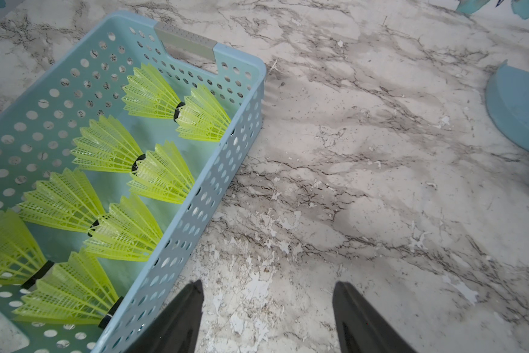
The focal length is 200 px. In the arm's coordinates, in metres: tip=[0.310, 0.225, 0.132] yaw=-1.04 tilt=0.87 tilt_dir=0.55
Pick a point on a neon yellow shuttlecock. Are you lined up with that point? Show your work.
Neon yellow shuttlecock: pixel (64, 205)
Where the gripper would land if lowered vertically: (266, 285)
Offset right in the image ≈ -0.196 m
Offset up in the image ≈ 0.065 m
Image right, in the arm's axes = (cos(yaw), sin(yaw)) = (cos(-1.04), sin(-1.04)) = (0.506, -0.862)
Image up, in the arm's axes = (-sin(yaw), cos(yaw)) = (0.862, 0.506)
Move = offset right * image right + offset up * image up = -0.196 * (0.506, -0.862) + 0.065 * (0.862, 0.506) = (-0.043, 0.202) m
New position = tip + move = (0.310, 0.225) + (-0.043, 0.202) = (0.267, 0.427) m
Length of the move = sqrt((-0.043)^2 + 0.202^2) = 0.207 m
Lined up (within 0.02 m)? 0.207 >= 0.02, so no
